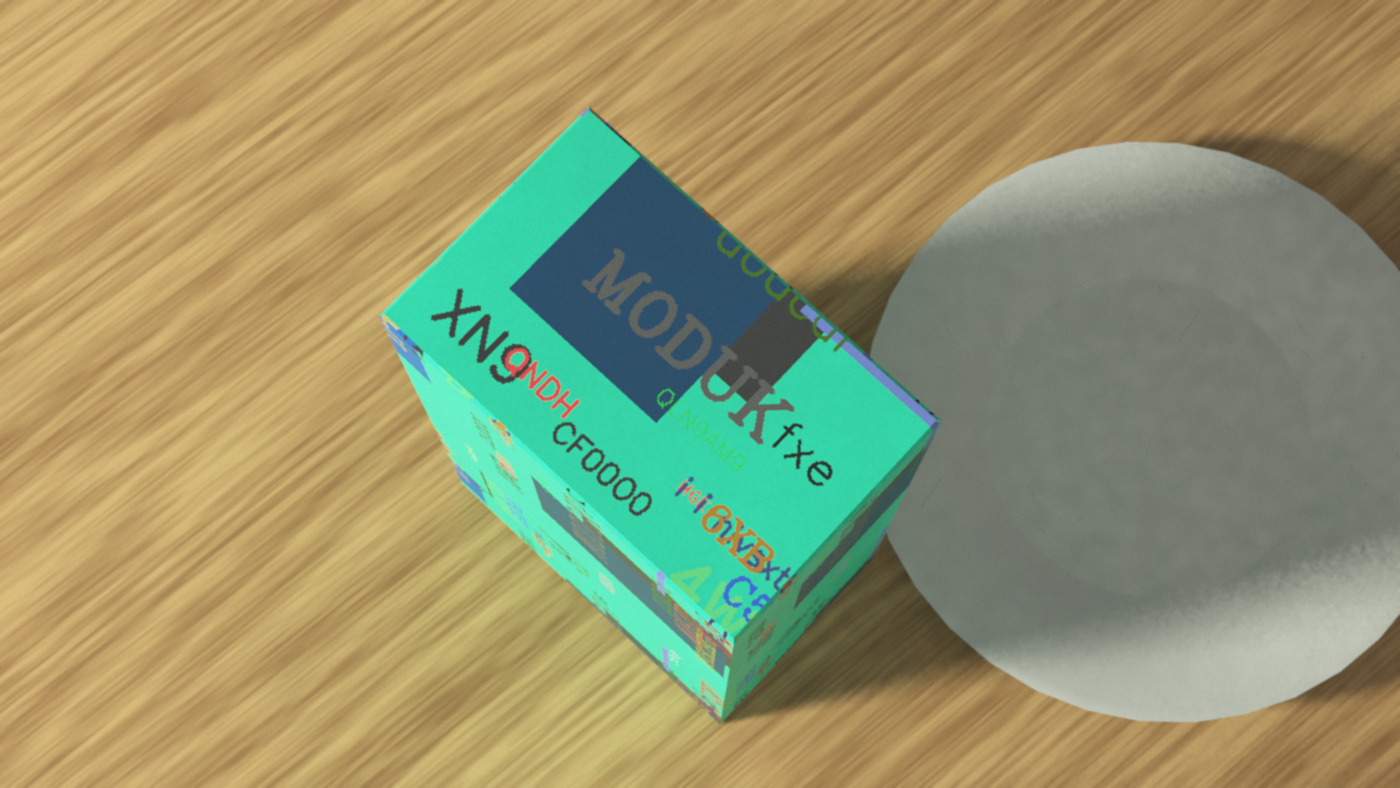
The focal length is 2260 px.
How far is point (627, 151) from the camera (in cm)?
44.3
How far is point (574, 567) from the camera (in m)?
0.54
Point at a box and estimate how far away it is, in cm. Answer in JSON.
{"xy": [658, 411], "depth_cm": 43.1}
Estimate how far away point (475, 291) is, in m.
0.44
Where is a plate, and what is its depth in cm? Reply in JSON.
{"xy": [1153, 431], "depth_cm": 59.9}
